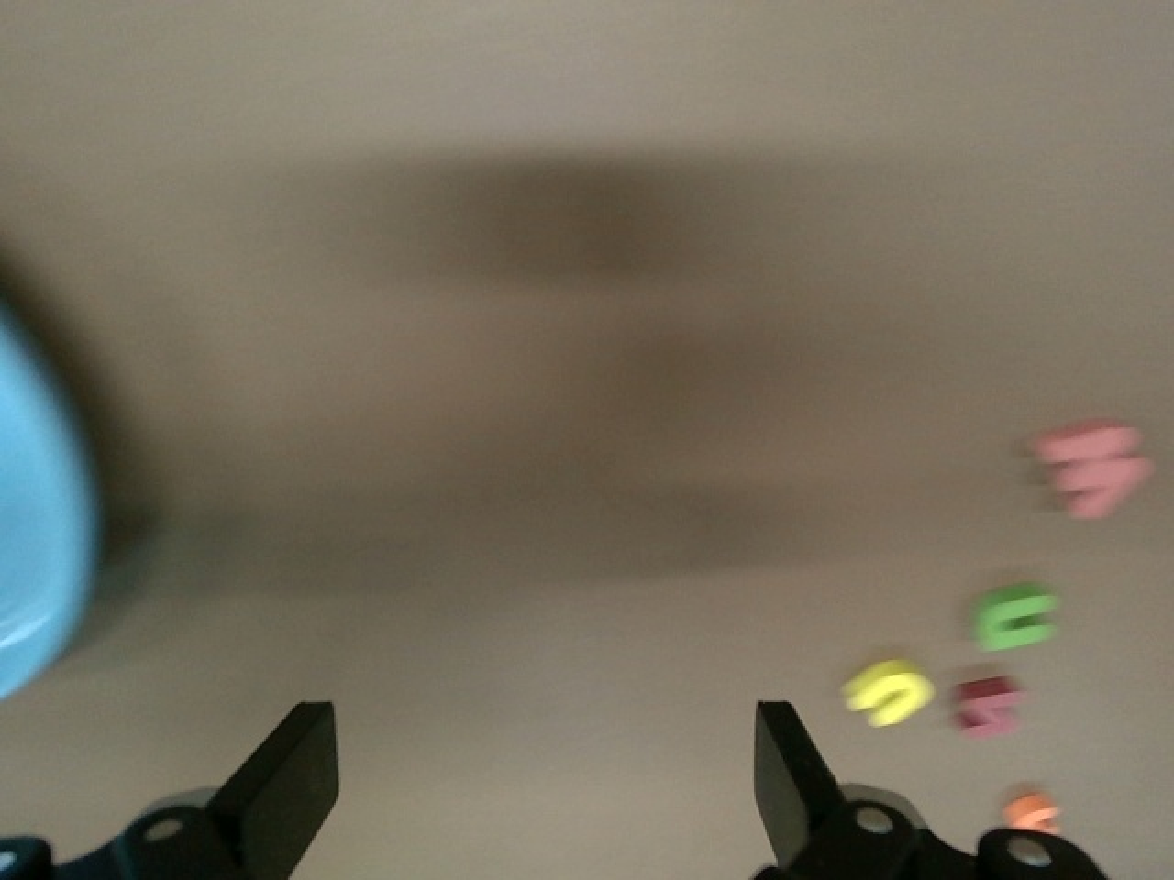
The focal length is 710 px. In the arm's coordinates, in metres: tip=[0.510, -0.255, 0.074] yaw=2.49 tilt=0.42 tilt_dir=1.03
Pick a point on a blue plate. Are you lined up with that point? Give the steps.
Blue plate: at (46, 477)
Spot straight below the gripper: (547, 522)
Error right in the image ≈ -0.136 m
Error up in the image ≈ 0.036 m
Image right, in the arm's axes = (cos(yaw), sin(yaw)) = (cos(2.49), sin(2.49)) = (-0.795, 0.606)
Image up, in the arm's axes = (-sin(yaw), cos(yaw)) = (-0.606, -0.795)
Move = error right × image right + error up × image up = -0.136 × (-0.795, 0.606) + 0.036 × (-0.606, -0.795) = (0.086, -0.111) m
Target = tip + move = (0.510, -0.255) + (0.086, -0.111) = (0.596, -0.366) m
Length of the move = √(0.086² + (-0.111)²) = 0.140 m
Lined up (within 0.02 m)? 0.140 ≥ 0.02, so no
